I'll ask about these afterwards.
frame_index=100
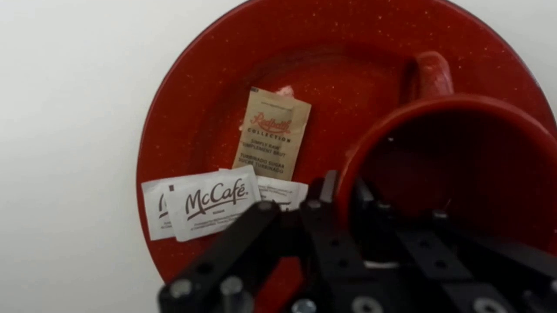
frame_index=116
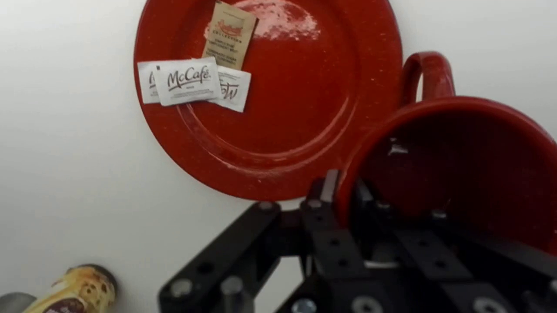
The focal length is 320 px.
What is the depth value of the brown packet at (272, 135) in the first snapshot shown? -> roughly 22.0 cm
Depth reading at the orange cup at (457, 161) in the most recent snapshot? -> roughly 18.8 cm
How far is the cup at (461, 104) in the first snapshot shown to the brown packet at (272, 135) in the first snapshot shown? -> roughly 12.2 cm
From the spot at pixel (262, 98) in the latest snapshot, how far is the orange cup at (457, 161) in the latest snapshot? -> roughly 20.0 cm
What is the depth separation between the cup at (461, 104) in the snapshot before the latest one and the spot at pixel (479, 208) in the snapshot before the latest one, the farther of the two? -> roughly 4.7 cm
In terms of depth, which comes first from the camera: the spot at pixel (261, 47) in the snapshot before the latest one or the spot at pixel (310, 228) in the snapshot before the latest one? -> the spot at pixel (310, 228) in the snapshot before the latest one
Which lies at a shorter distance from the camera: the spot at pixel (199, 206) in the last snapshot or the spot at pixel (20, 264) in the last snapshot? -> the spot at pixel (199, 206) in the last snapshot
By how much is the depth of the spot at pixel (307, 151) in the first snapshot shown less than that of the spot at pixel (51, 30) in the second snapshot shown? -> 12.1 cm
